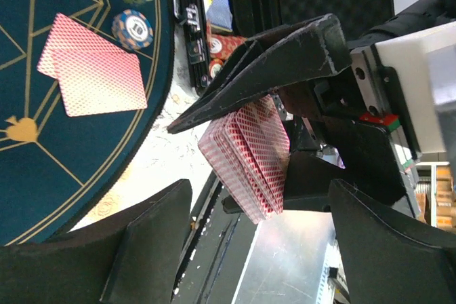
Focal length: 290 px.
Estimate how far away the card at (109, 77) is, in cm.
30.8
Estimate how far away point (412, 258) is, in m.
0.065
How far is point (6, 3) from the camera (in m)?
0.241
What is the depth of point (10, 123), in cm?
23.9
